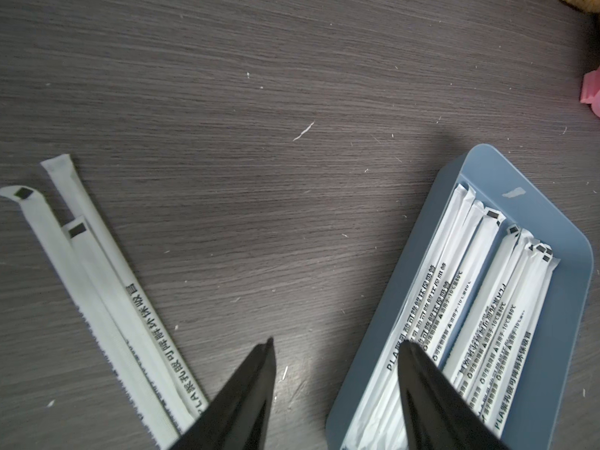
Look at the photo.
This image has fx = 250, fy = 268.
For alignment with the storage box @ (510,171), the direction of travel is right.
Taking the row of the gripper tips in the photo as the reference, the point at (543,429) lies below it.
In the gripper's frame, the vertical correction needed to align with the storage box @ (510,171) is 2.3 cm up.
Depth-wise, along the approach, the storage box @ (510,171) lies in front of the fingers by 15.1 cm.
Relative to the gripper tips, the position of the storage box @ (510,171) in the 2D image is higher.
